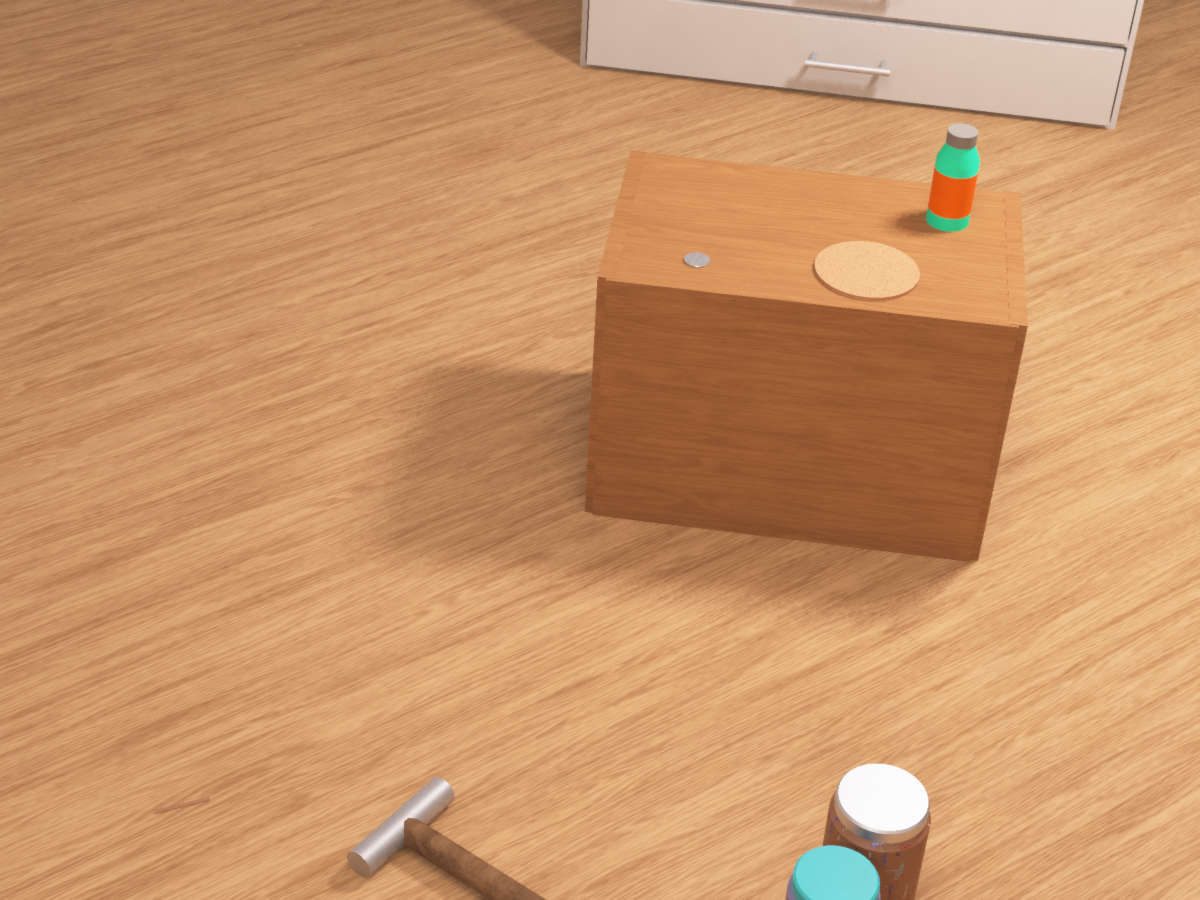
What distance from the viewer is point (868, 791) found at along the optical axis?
1634 millimetres

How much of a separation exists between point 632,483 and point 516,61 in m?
1.051

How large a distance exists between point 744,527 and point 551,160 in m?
0.798

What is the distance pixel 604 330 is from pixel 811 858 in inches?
23.64

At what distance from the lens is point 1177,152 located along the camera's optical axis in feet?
9.163

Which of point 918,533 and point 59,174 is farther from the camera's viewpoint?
point 59,174

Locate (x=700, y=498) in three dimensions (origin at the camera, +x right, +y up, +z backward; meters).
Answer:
(0.104, -0.050, -2.069)

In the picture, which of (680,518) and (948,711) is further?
(680,518)

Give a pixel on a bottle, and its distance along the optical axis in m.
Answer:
(954, 180), 1.991 m

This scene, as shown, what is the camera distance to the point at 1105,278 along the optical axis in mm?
2521

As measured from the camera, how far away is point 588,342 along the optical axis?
235.5 cm

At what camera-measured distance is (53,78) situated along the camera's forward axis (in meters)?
2.811

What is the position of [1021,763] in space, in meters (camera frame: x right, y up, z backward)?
(0.387, -0.288, -1.846)

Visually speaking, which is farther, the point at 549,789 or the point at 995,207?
the point at 995,207

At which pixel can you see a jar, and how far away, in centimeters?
[882,824], 160.6 centimeters

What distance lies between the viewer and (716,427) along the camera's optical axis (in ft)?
6.601

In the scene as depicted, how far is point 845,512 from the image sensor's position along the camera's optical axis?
6.739 ft

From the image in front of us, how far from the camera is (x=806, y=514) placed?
2.063 metres

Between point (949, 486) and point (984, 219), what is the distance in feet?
0.909
